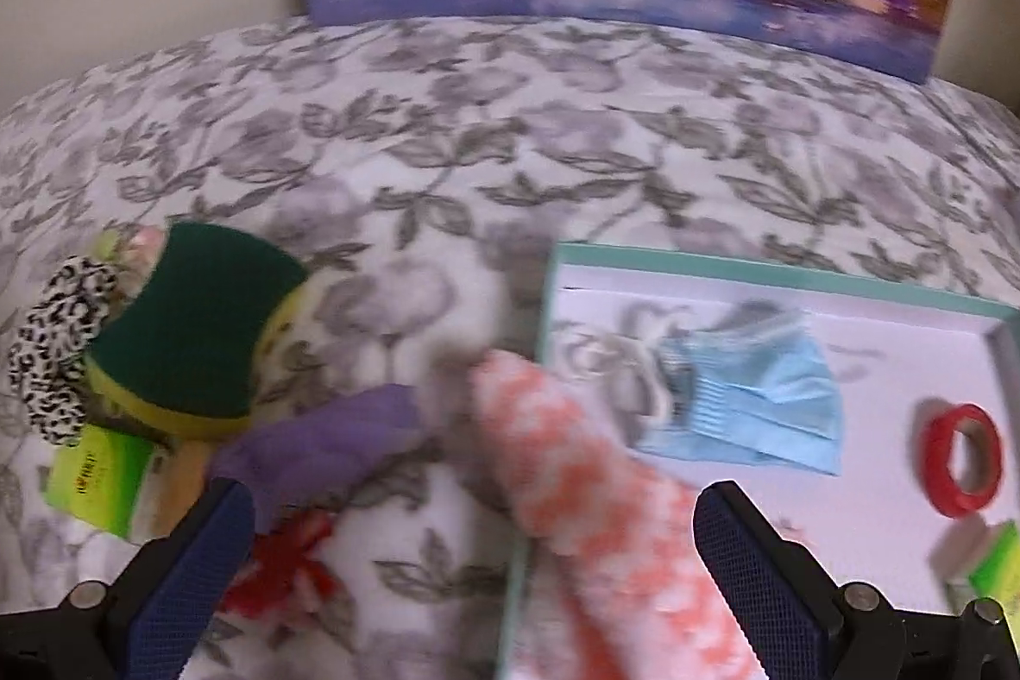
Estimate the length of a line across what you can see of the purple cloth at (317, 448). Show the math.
Physical size: about 3.1 cm
Edges: (301, 415), (341, 494)
Size in pixels = sqrt((341 - 301)^2 + (494 - 415)^2) = 89 px
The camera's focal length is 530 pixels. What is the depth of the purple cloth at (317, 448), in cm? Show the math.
Distance = focal length * physical size / size in pixels = 530 * 3.1 / 89 = 18.5 cm
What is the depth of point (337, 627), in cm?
17.7
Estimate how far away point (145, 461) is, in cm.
19.5
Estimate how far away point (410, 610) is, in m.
0.18
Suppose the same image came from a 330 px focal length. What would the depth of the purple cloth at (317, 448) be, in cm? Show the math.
Distance = focal length * physical size / size in pixels = 330 * 3.1 / 89 = 11.5 cm
